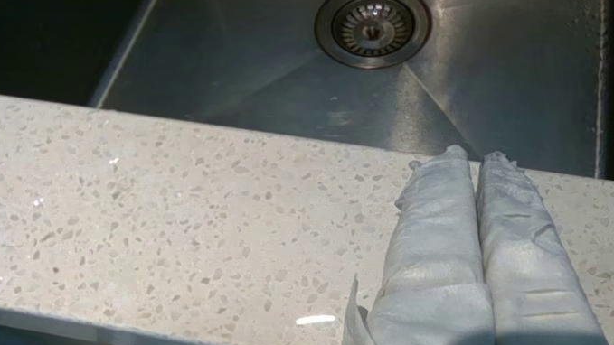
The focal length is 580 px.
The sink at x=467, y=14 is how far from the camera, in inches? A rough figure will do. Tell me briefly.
Measured from the camera, the sink at x=467, y=14 is 24 in away.
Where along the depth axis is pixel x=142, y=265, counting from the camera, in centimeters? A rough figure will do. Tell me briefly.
The estimated depth of pixel x=142, y=265 from the camera is 25 cm.
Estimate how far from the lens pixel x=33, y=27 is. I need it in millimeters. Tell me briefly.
Pixel x=33, y=27 has a depth from the camera of 520 mm.
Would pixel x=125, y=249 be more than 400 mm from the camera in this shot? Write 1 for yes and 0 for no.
0
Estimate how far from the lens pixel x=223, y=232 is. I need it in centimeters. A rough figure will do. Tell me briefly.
The camera is separated from pixel x=223, y=232 by 25 cm.
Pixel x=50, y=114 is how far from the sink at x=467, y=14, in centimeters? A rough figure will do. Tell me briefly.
The distance from the sink at x=467, y=14 to pixel x=50, y=114 is 44 cm.
